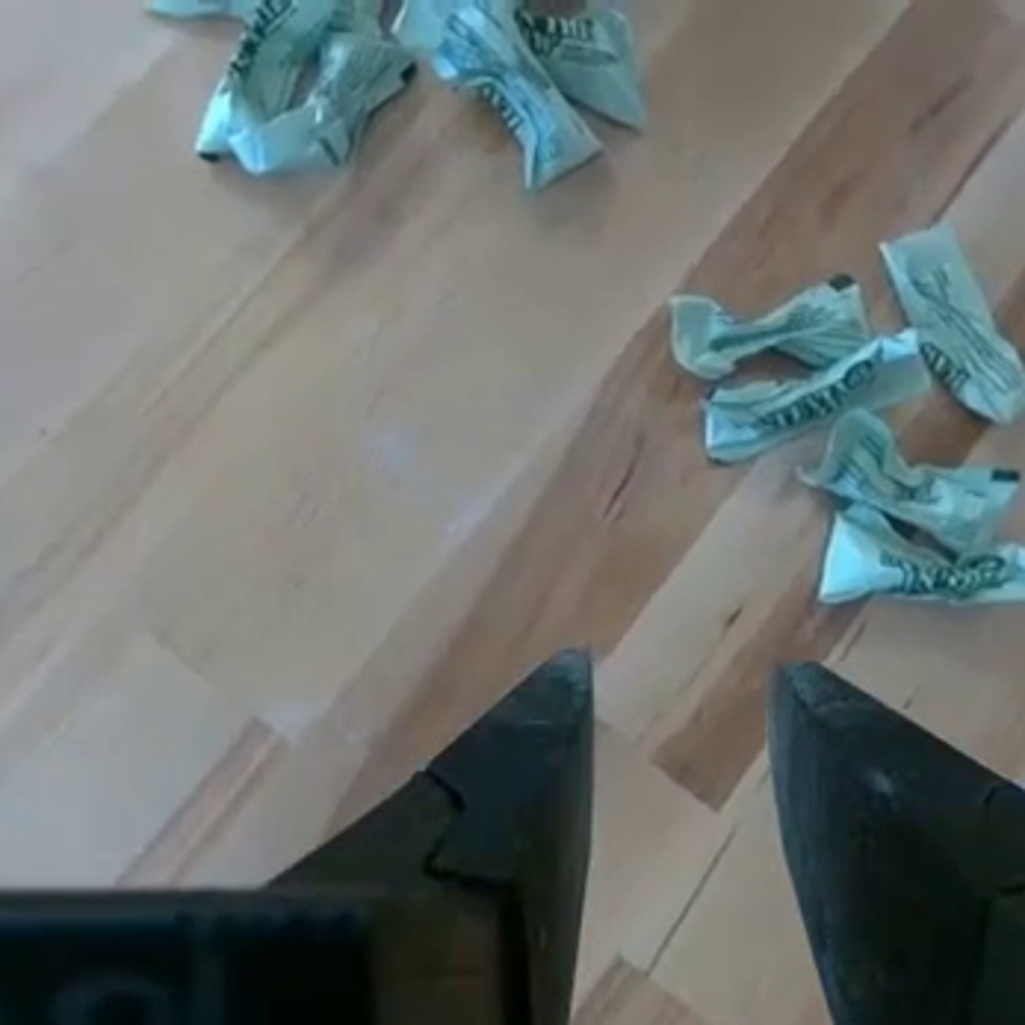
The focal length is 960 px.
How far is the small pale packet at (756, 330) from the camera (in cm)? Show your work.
True size: about 5.2 cm
Edges: (671, 340), (868, 317)
Apparent size = sqrt((868 - 671)^2 + (340 - 317)^2) = 198 px
Depth = focal length * true size / apparent size = 960 * 5.2 / 198 = 25.2 cm
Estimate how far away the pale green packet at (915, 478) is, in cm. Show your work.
True size: about 4.9 cm
Edges: (830, 440), (1002, 518)
Apparent size = sqrt((1002 - 830)^2 + (518 - 440)^2) = 189 px
Depth = focal length * true size / apparent size = 960 * 4.9 / 189 = 24.9 cm
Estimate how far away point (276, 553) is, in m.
0.224
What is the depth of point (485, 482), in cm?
23.4
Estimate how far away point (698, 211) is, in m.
0.252
